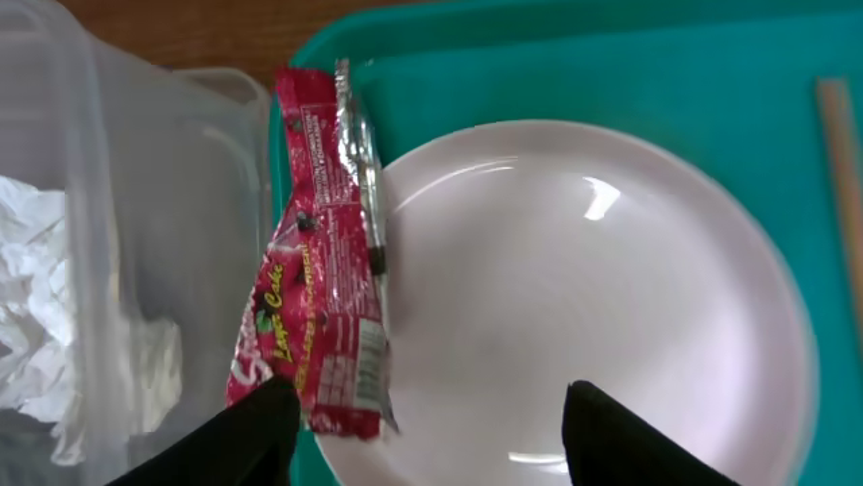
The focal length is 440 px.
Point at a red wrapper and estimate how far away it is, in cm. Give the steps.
Location: (317, 257)
Edge pixels: (290, 69), (313, 429)
Apparent size = √((313 − 290)² + (429 − 69)²) = 361 px
True size ≈ 13.2 cm
Distance = focal length × true size / apparent size = 440 × 13.2 / 361 = 16.1 cm
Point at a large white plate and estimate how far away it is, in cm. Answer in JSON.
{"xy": [580, 297], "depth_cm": 17.7}
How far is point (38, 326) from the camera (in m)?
0.206
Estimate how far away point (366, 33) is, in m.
0.180
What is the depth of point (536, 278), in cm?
18.1
